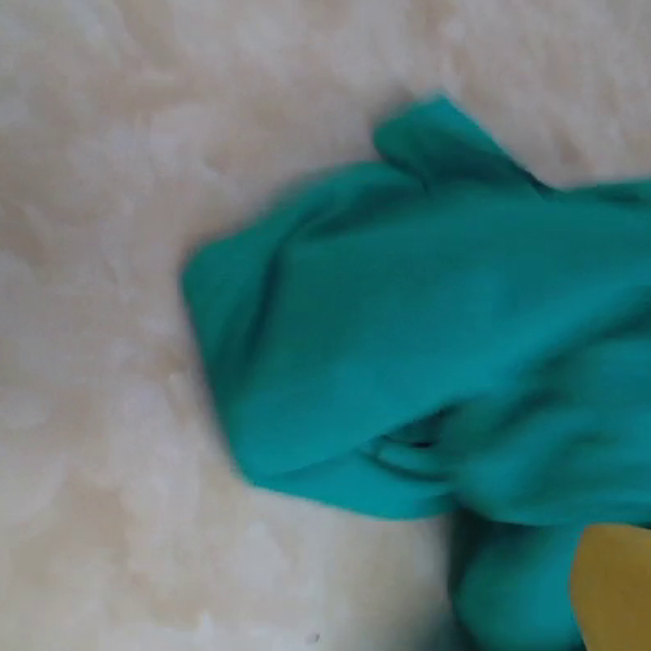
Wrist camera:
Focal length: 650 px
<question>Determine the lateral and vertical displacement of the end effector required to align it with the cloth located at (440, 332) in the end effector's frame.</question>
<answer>Right 5.9 centimetres, down 2.1 centimetres</answer>
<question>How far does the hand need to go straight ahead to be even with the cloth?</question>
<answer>Approx. 11.0 centimetres</answer>
